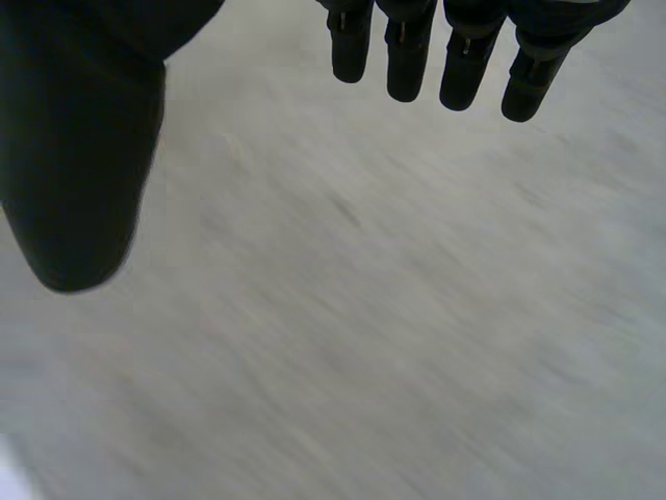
Estimate the camera's range to the spot at (154, 405). Report lengths in inches.

22.2 inches

What's the depth of the spot at (299, 80) in this frame in inches?

27.4 inches

From the camera's point of view, is the spot at (400, 280) more than 10 inches away? True or false?

true

camera to the spot at (51, 341) distance pls
Report lengths in inches.

22.3 inches

I need the actual distance from the spot at (154, 405) to the spot at (384, 373), not the on-screen one. Report lengths in inches.

12.9 inches

distance from camera to the spot at (250, 291) in inches?

24.1 inches

Let me know the depth of the spot at (472, 432). Report lengths in inches.

23.8 inches

If I'm looking through this camera, how far away is the spot at (384, 373) in inches?

23.9 inches

